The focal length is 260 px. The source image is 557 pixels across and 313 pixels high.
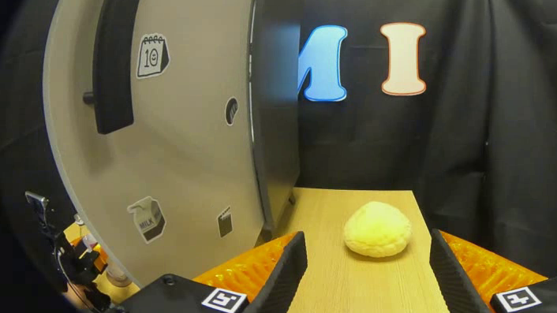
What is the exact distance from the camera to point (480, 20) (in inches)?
19.74

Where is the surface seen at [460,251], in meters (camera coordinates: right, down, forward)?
(0.086, 0.059, 0.096)

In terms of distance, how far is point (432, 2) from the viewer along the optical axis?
577 millimetres

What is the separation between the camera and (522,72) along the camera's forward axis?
0.41m

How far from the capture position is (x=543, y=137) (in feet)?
1.28

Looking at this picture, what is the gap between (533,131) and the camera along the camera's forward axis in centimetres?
41.7

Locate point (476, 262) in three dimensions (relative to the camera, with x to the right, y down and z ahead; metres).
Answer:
(0.085, 0.062, 0.082)

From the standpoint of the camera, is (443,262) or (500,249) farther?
(500,249)

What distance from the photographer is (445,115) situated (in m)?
0.68

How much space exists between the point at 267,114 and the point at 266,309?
1.335ft

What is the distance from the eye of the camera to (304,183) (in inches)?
36.27

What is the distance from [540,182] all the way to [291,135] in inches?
28.56

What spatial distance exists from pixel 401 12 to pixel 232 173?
76.7 cm

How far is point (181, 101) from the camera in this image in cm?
24.2

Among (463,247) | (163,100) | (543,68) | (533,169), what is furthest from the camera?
(533,169)

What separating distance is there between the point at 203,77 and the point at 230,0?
127 mm

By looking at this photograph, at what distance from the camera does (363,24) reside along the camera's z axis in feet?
2.25

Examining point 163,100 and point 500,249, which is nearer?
point 163,100

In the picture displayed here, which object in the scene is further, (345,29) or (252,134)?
(345,29)

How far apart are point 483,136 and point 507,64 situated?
0.941ft

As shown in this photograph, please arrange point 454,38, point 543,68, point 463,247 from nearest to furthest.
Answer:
point 463,247
point 543,68
point 454,38

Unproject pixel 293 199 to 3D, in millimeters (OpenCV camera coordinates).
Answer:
(41, 156, 798)

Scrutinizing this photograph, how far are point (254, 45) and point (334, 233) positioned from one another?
526mm
